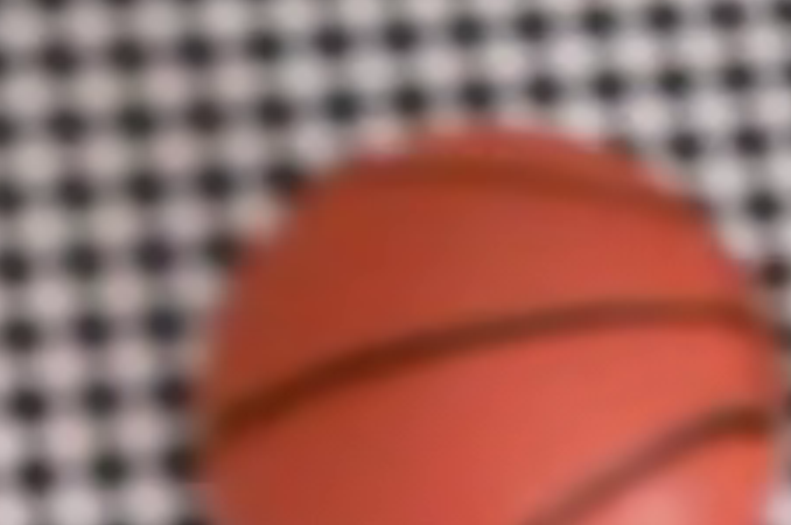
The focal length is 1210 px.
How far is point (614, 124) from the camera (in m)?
0.17
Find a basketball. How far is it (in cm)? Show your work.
Pixel: (491, 390)
Edges: (210, 343), (770, 483)
Size in the image = √((770 - 210)² + (483 - 343)²) = 577 px
Real size ≈ 5.4 cm
Depth = focal length × real size / size in the image = 1210 × 5.4 / 577 = 11.3 cm
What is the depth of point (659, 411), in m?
0.10
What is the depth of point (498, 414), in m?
0.10
